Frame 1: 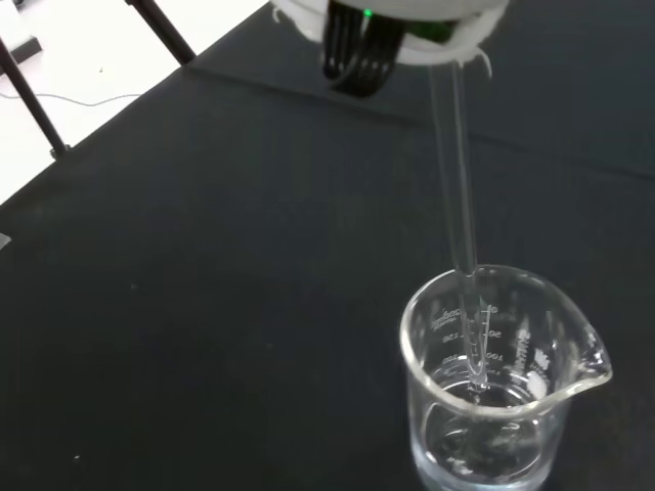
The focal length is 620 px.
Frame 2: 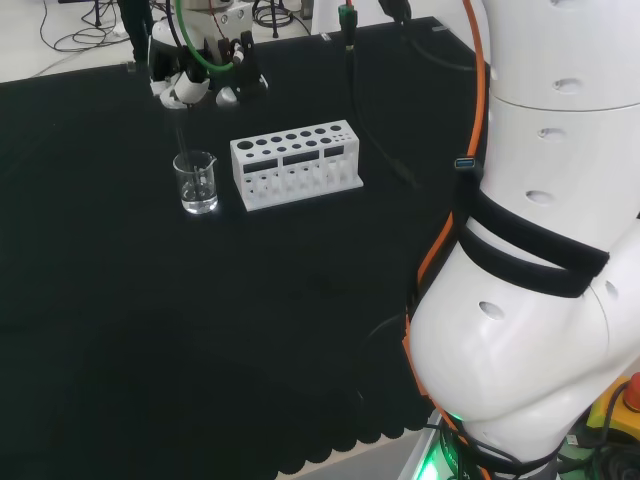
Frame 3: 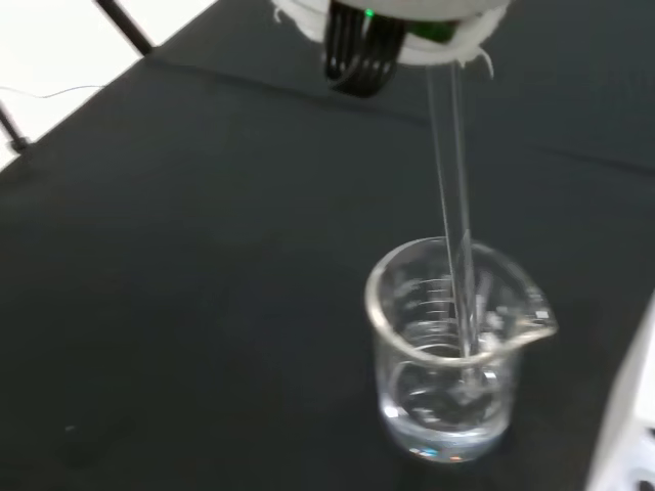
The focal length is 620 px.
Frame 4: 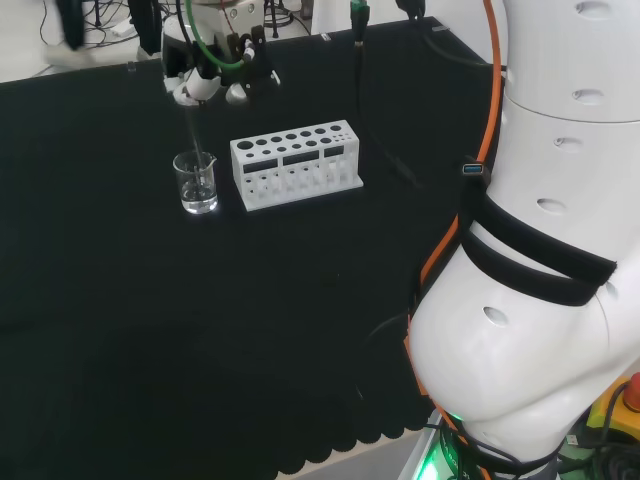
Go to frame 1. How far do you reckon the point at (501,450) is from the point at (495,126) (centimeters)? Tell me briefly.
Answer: 29.8 centimetres or so.
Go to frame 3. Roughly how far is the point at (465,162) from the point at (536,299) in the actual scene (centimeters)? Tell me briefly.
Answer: Looks like 22.1 centimetres.
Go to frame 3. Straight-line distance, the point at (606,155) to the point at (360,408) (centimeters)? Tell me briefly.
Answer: My estimate is 26.6 centimetres.
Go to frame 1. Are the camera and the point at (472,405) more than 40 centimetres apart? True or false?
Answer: False
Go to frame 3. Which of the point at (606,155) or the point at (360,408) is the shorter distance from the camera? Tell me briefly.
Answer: The point at (360,408) is nearer the lens.
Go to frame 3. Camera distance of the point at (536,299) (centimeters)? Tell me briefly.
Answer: The point at (536,299) sits about 25.7 centimetres away.
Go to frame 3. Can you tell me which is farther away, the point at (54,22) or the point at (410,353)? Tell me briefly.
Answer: The point at (54,22) sits farther back.
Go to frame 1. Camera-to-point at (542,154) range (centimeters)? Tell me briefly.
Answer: Its depth is about 44.5 centimetres.
